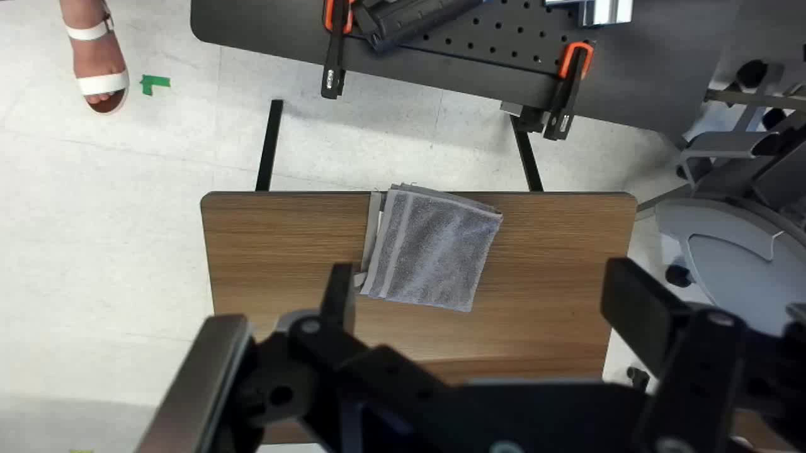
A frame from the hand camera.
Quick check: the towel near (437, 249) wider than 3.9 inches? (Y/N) Y
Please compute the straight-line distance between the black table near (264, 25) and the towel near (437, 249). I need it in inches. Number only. 14.4
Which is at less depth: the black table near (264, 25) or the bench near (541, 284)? black table
